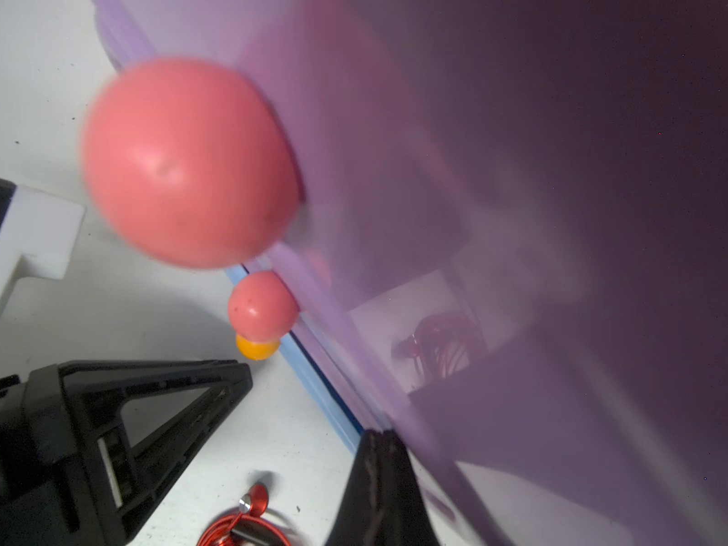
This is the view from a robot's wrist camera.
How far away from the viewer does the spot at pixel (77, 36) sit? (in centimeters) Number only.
24.2
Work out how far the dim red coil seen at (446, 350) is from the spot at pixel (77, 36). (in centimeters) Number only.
35.2
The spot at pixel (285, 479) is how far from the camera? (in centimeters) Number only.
19.3
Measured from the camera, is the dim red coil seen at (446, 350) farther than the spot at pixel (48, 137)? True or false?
False.
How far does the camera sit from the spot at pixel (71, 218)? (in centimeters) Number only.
12.4
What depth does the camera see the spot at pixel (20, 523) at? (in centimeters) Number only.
9.0
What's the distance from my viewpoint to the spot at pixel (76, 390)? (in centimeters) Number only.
11.1
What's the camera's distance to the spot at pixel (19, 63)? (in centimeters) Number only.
22.5
